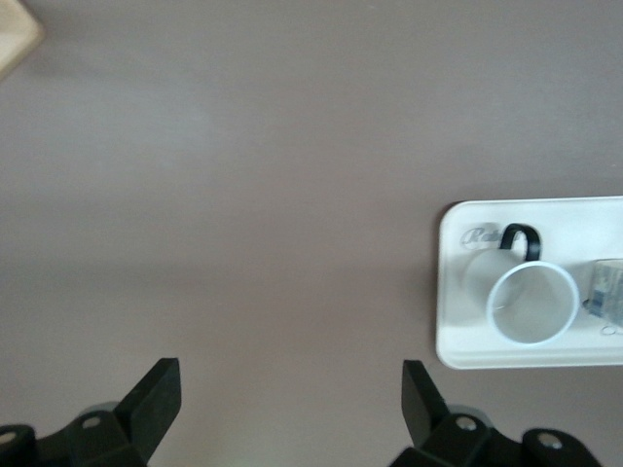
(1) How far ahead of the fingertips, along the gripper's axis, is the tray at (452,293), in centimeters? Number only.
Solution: 31.1
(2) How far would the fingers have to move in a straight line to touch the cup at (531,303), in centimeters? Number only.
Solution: 39.6
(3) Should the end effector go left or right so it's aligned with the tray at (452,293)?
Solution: right
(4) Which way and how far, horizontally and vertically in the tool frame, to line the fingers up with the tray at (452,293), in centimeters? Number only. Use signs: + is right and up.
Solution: (18.4, -3.6)
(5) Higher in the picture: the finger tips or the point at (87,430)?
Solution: the finger tips
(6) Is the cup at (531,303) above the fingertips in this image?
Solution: yes
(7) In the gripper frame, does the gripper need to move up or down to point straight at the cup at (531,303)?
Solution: down
